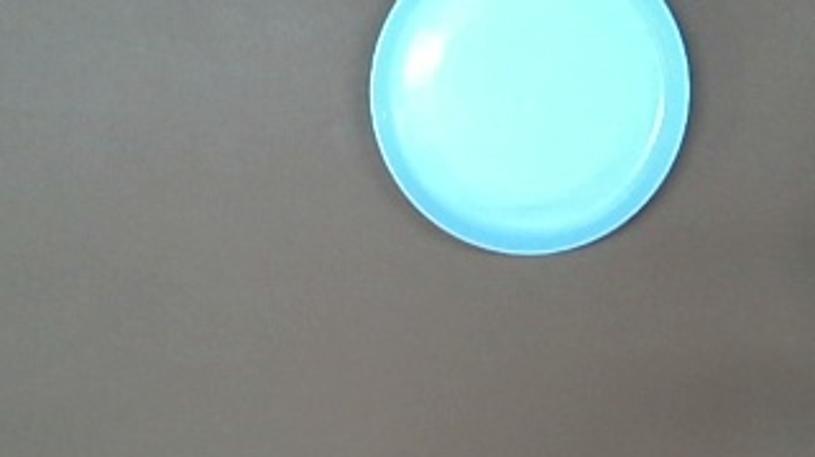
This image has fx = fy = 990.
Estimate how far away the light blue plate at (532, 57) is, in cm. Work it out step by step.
Physical size ~ 18.5 cm
Opposite edges: (371, 91), (688, 91)
Size in pixels = 688 - 371 = 317 px
Distance from the camera = focal length * physical size / size in pixels = 990 * 18.5 / 317 = 57.8 cm
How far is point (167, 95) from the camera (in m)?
0.601
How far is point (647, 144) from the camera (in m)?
0.587
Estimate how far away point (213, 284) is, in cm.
62.6
